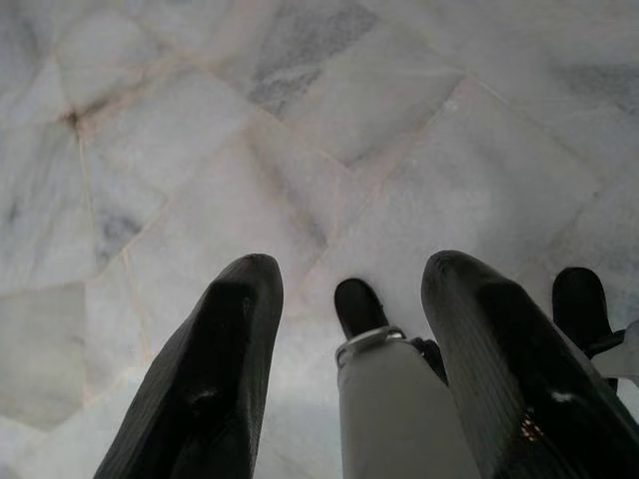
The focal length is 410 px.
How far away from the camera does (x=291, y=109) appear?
0.71 m

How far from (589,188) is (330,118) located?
1.423ft

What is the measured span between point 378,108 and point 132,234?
0.49 m

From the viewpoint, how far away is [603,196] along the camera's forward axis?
0.64m

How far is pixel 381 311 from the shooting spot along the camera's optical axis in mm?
649

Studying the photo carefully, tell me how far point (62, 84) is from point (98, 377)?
0.58 metres

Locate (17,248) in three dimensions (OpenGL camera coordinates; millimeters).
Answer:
(-589, -14, -772)

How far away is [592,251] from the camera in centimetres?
63.7

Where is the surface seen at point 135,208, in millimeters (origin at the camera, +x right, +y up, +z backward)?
(-347, 61, -740)

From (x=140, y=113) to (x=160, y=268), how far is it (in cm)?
29.9

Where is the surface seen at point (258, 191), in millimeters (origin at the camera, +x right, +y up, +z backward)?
(-116, 87, -709)

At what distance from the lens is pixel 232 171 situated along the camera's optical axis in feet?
2.36

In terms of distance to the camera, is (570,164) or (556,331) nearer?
(556,331)

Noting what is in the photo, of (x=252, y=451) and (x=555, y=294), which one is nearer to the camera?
(x=252, y=451)

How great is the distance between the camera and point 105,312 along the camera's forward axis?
2.401ft

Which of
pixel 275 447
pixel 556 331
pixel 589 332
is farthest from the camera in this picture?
pixel 275 447

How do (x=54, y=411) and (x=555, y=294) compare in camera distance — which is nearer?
(x=555, y=294)

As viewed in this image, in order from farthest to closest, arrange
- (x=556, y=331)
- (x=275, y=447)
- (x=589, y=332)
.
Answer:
(x=275, y=447)
(x=589, y=332)
(x=556, y=331)

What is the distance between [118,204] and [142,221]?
60 mm

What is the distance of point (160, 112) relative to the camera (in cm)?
75.4

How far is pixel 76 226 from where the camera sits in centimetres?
75.6

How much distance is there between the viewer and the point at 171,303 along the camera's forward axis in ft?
2.35

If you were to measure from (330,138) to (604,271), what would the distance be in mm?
487
